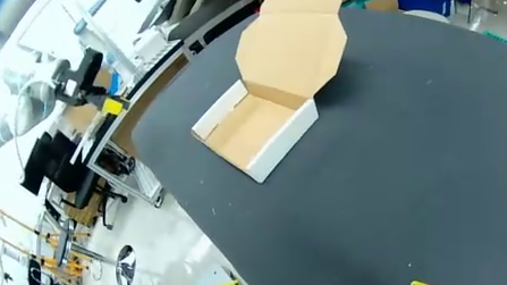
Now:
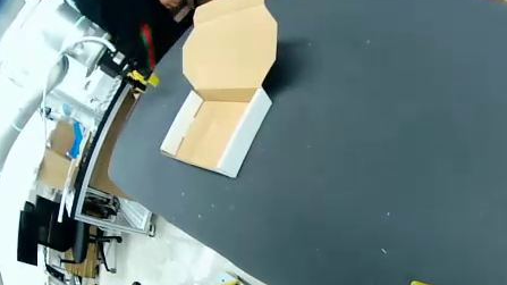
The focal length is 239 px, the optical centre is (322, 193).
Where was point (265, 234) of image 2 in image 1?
[278, 250]
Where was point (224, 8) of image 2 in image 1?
[294, 6]
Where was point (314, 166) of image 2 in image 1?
[347, 195]
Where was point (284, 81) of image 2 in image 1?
[335, 97]
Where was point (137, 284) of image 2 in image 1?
[129, 248]
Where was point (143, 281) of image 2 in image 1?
[136, 246]
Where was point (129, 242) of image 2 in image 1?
[134, 205]
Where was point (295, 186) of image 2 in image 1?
[322, 211]
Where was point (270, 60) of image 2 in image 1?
[329, 73]
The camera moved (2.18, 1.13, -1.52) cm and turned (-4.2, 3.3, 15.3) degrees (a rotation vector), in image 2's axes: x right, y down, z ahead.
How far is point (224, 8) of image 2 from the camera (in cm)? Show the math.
Match in image 1: (294, 6)
Lens distortion: too large to triangulate
Depth: about 30.0 cm
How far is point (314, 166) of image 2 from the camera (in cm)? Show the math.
Match in image 1: (347, 195)
Lens distortion: small
Without the rotation = (347, 195) rotated by (4.2, -3.3, -15.3) degrees = (331, 173)
Disparity in x = 331 - 314 = 17 px
Pixels from centre = 331 - 322 = 9 px
Depth = (focal length * move right - pixels from centre * move ahead) / disparity = (239 * 2.18 - 9 * (-1.52)) / 17 = (521.02 - (-13.68)) / 17 = 534.7 / 17 = 31.5 cm
